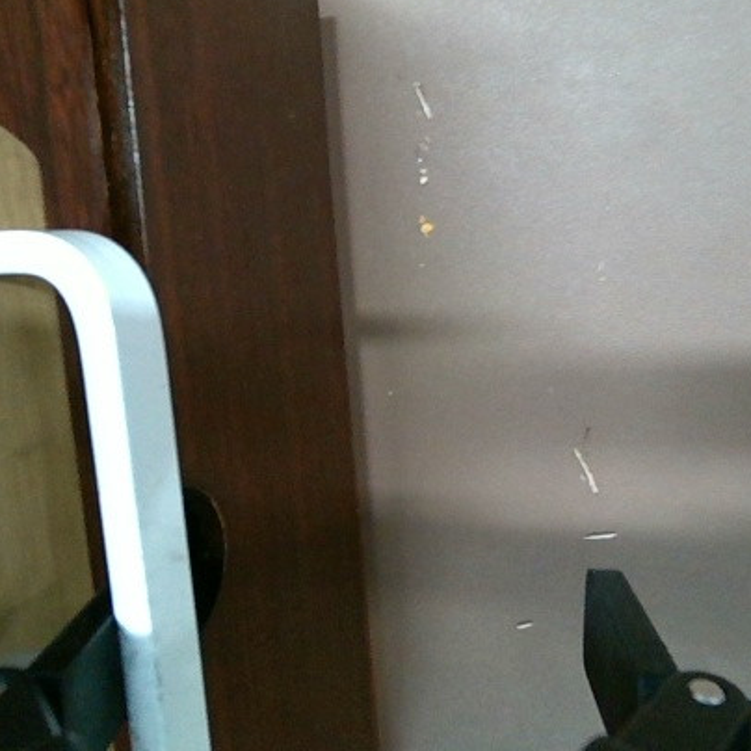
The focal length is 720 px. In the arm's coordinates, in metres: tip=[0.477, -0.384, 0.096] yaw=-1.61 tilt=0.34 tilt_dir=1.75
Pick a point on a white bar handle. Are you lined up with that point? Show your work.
White bar handle: pixel (99, 277)
Spot straight below the gripper: (488, 437)
Offset right in the picture ≈ -0.027 m
Offset up in the picture ≈ 0.076 m
Picture right, in the arm's axes = (cos(yaw), sin(yaw)) = (cos(-1.61), sin(-1.61)) = (-0.039, -0.999)
Picture up, in the arm's axes = (-sin(yaw), cos(yaw)) = (0.999, -0.039)
Move = offset right × picture right + offset up × picture up = -0.027 × (-0.039, -0.999) + 0.076 × (0.999, -0.039) = (0.077, 0.024) m
Goal = tip + move = (0.477, -0.384) + (0.077, 0.024) = (0.554, -0.360) m
Distance to move = √(0.077² + 0.024²) = 0.081 m
Lined up (within 0.02 m)? 0.081 ≥ 0.02, so no
